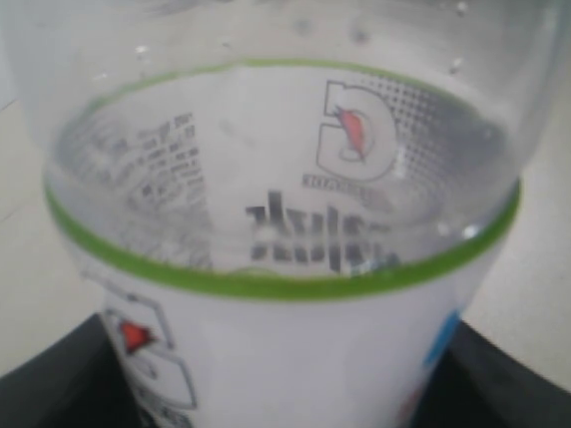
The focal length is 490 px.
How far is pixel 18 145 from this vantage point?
1.241ft

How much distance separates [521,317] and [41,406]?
0.177 meters

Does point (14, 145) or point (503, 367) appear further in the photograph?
point (14, 145)

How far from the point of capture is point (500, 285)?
0.207m

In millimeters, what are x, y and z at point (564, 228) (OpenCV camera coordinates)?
(126, 6, 228)

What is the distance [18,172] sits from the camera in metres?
0.344

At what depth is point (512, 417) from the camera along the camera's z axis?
0.068 m

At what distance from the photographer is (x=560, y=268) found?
21.0 cm

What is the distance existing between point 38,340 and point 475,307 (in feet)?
0.607

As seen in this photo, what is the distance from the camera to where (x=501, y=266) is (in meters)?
0.215

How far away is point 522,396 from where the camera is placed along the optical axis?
74 millimetres

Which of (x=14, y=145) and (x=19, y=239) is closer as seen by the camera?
(x=19, y=239)

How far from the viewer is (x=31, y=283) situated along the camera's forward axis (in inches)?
9.78

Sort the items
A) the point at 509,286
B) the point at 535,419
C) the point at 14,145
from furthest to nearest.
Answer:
1. the point at 14,145
2. the point at 509,286
3. the point at 535,419

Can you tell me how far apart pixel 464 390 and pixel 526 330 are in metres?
0.128

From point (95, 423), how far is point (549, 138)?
0.939ft

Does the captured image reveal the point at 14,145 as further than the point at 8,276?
Yes

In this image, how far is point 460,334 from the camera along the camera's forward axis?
93mm

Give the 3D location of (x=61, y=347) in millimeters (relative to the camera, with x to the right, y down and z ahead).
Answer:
(-38, 22, 84)

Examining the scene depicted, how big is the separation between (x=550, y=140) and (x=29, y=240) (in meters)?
0.301

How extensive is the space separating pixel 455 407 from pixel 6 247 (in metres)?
0.266

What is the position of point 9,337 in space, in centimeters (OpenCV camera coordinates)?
(-12.3, 5.5, 22.2)

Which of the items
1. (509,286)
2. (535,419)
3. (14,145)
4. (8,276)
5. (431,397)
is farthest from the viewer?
(14,145)
